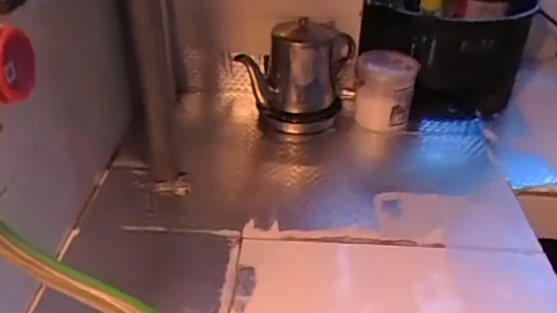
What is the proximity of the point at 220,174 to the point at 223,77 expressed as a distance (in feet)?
0.77

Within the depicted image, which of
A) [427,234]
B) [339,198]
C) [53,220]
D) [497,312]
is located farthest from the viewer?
[53,220]

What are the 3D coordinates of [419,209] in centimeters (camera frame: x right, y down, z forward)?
(16.7, 6.3, 63.7)

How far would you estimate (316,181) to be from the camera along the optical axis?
2.258 ft

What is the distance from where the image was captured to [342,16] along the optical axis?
0.99 metres

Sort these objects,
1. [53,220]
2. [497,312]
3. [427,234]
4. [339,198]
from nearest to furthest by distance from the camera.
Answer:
[497,312] → [427,234] → [339,198] → [53,220]

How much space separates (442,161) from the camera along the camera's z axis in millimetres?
805

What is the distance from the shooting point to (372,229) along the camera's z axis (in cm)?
61.1

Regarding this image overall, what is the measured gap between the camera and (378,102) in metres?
0.77

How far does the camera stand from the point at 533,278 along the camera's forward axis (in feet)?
1.81

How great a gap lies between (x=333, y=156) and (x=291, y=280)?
28.1cm

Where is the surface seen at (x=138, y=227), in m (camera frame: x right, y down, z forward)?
(-0.155, 0.079, 0.600)

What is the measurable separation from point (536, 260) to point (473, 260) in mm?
66

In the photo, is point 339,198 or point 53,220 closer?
point 339,198

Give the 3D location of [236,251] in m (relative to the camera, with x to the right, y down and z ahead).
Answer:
(-0.044, 0.101, 0.568)

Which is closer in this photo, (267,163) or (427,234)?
(427,234)

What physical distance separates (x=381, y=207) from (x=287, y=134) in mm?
198

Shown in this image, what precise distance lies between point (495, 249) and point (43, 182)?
0.56 m

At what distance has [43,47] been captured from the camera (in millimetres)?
647

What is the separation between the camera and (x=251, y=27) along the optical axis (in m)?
0.88

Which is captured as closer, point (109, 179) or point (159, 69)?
point (109, 179)

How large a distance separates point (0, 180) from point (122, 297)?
43.1 centimetres

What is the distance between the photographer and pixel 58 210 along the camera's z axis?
0.73m
